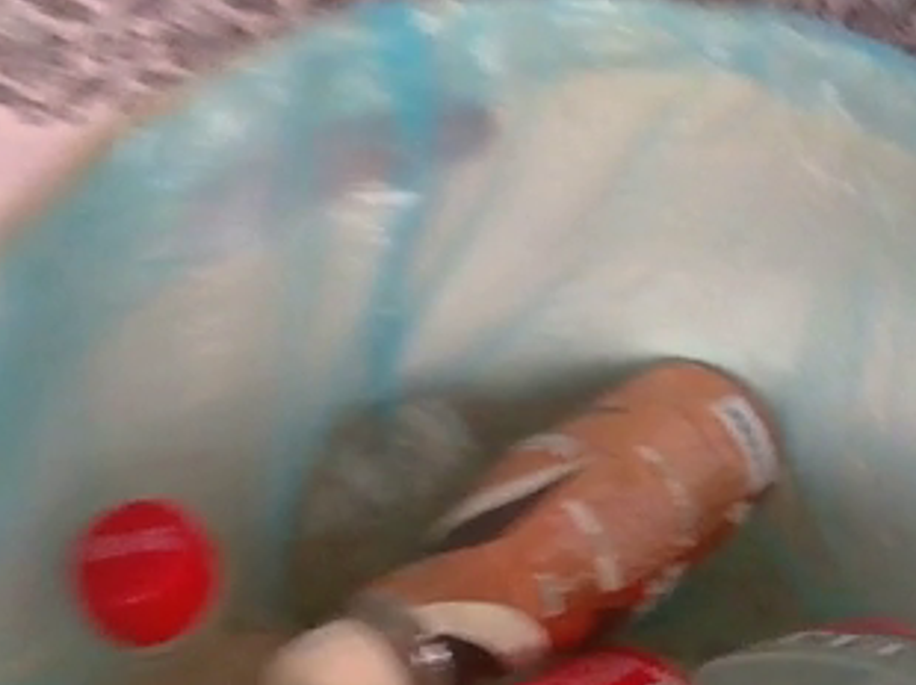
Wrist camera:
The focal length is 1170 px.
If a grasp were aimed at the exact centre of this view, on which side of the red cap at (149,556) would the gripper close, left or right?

right

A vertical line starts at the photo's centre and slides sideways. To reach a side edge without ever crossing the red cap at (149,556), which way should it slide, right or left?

right

